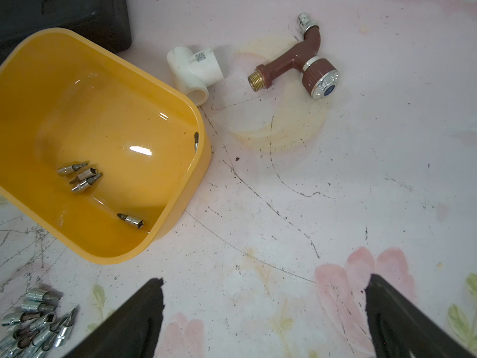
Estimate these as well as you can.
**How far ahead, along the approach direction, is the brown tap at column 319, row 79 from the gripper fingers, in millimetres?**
190

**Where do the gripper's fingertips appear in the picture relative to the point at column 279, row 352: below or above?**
above

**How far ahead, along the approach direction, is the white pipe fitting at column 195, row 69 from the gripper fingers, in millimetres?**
209

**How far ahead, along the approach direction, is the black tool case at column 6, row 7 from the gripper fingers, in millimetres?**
234

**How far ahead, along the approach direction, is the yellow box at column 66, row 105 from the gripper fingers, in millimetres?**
226

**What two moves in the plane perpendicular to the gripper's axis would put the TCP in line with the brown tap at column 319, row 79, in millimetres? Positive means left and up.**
[-61, +59]

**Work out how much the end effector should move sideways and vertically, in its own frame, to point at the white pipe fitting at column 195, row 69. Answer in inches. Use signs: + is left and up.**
[+3.2, +2.7]

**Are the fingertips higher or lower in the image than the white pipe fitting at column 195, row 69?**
lower

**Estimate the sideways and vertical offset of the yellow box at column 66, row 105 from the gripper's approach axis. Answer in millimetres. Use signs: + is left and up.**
[+263, +25]

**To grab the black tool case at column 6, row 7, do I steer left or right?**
left

